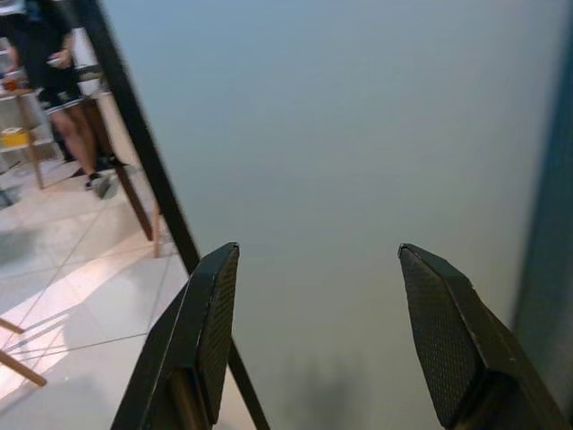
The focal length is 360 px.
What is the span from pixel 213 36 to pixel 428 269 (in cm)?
26.1

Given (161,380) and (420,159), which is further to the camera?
(420,159)

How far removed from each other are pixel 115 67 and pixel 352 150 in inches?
8.48

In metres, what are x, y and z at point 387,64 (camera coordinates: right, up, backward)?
(0.082, 0.124, -0.306)

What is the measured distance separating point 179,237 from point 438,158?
27.7 centimetres

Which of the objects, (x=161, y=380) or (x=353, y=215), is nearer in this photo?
(x=161, y=380)

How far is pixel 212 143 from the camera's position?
32.9 centimetres

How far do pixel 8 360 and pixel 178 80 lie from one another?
1.152 metres

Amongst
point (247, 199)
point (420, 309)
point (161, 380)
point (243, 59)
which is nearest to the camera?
point (161, 380)

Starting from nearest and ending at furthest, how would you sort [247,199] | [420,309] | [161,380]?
1. [161,380]
2. [420,309]
3. [247,199]

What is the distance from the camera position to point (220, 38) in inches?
11.20

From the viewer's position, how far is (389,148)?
345 millimetres

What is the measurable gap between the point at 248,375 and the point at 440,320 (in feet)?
1.638

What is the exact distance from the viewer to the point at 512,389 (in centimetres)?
6.5

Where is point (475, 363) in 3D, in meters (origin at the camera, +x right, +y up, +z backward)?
(0.035, -0.029, -0.069)

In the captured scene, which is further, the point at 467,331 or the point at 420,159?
the point at 420,159

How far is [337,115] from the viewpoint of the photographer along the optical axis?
1.063ft

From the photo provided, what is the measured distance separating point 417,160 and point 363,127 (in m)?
0.067

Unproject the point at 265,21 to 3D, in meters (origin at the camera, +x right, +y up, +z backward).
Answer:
(-0.019, 0.147, -0.280)

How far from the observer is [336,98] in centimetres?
31.6

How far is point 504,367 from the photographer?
0.215 ft

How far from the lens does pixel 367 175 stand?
357 millimetres

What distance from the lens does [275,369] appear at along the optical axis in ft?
1.578
